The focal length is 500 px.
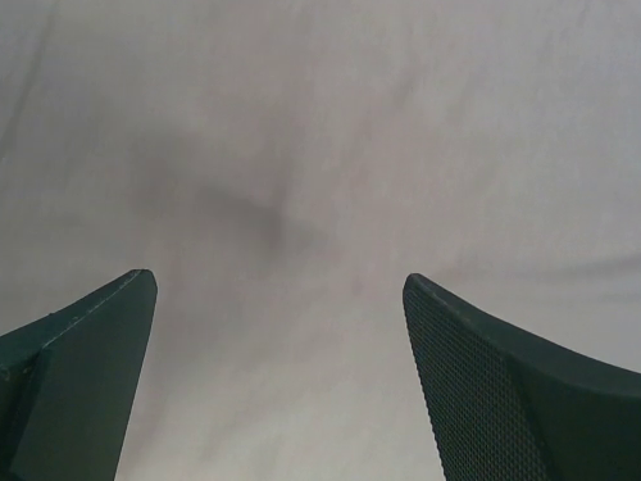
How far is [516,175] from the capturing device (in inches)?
9.33

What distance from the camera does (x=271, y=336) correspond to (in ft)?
0.705

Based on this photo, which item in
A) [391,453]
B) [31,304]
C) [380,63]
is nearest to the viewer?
[31,304]

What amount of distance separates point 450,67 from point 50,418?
0.195 m

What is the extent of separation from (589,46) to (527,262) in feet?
0.336

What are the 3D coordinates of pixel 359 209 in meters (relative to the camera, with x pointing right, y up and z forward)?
(0.016, 0.013, 0.215)

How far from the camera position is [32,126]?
6.54 inches

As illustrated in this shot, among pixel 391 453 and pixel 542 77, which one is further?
pixel 391 453

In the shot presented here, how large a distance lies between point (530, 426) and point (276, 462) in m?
0.177

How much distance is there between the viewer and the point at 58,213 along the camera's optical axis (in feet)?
0.575

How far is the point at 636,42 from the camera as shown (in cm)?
24.2

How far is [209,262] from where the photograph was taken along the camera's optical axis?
198mm

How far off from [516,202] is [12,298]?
0.714ft

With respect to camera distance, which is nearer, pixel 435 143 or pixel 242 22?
pixel 242 22

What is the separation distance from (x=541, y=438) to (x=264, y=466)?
0.594 feet

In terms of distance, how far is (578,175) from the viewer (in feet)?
0.817

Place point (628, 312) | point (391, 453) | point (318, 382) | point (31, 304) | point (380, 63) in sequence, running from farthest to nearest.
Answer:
point (628, 312) → point (391, 453) → point (318, 382) → point (380, 63) → point (31, 304)

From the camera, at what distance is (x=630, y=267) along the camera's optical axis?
27.4 cm

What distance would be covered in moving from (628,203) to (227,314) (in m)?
0.208

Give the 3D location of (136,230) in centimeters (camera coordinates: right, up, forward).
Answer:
(-7.0, 0.4, 18.6)

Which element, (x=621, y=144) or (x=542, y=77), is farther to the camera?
(x=621, y=144)

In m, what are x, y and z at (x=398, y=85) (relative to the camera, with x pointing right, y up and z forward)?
(0.032, 0.064, 0.208)

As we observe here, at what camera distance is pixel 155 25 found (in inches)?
6.76
